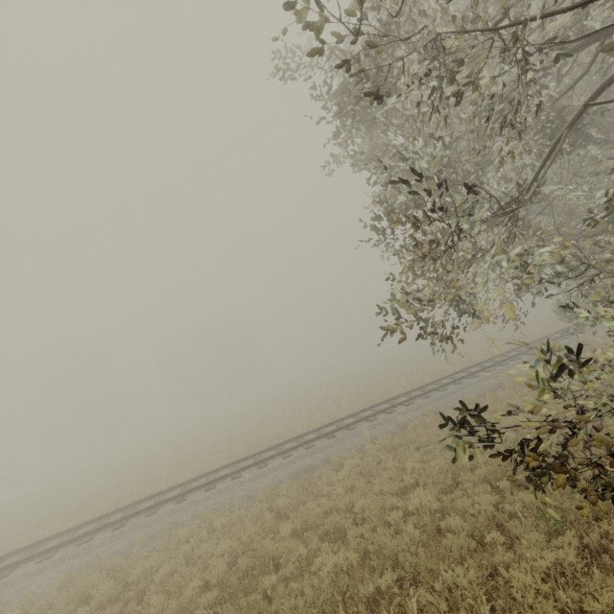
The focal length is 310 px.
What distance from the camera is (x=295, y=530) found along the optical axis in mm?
8305

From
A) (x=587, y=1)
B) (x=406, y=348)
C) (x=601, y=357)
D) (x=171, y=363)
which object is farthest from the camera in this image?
(x=171, y=363)

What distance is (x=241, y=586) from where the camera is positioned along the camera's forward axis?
6.26 meters

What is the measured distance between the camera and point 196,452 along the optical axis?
22828 mm

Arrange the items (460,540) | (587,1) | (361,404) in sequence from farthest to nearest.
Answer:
(361,404) > (460,540) > (587,1)

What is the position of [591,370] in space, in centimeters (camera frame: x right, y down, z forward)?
(437, 98, 472)

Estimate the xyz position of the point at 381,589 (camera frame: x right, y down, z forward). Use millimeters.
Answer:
(1307, 4968, 5398)

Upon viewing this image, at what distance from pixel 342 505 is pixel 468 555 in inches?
140

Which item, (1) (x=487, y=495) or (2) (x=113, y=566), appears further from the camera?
(2) (x=113, y=566)

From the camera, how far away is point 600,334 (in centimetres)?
1789

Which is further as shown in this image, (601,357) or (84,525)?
(84,525)

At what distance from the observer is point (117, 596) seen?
7.54m

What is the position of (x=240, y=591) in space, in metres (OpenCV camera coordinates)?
(-1.35, 5.78, 6.24)

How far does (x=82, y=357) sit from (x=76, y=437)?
1330 centimetres

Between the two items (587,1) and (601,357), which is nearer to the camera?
(587,1)

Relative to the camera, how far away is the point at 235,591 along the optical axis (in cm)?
623

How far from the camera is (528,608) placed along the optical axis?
13.9 ft

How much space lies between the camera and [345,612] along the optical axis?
4.75 m
